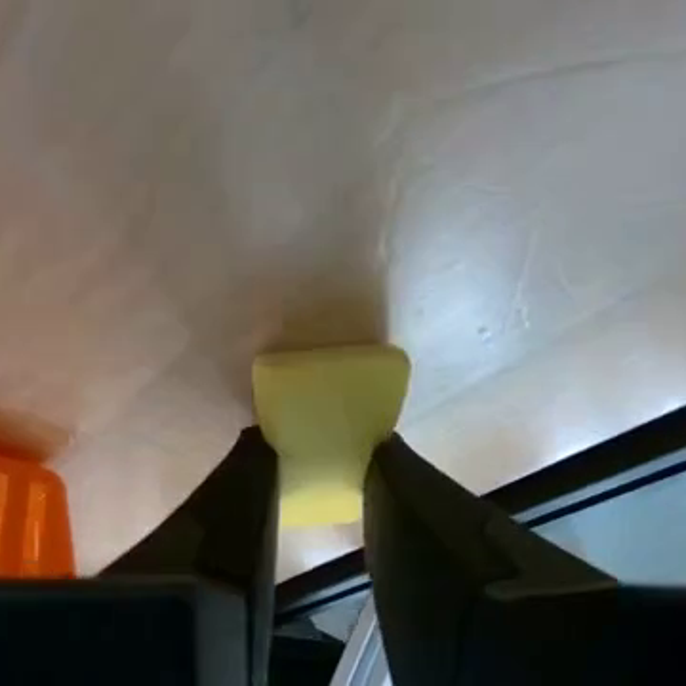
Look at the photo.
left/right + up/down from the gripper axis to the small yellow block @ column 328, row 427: Right: 0.2 centimetres; up: 0.9 centimetres.
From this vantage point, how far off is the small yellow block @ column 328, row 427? Around 10.1 centimetres.
